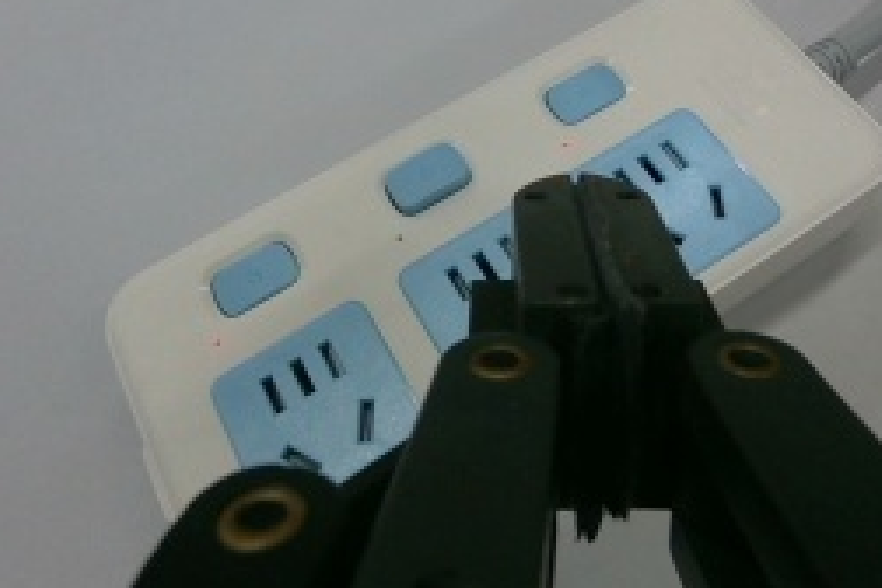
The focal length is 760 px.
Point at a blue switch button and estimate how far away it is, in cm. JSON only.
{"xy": [264, 271], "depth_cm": 16.1}
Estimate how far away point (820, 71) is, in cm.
17.9
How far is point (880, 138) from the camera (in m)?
0.17
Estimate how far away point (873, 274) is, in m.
0.18
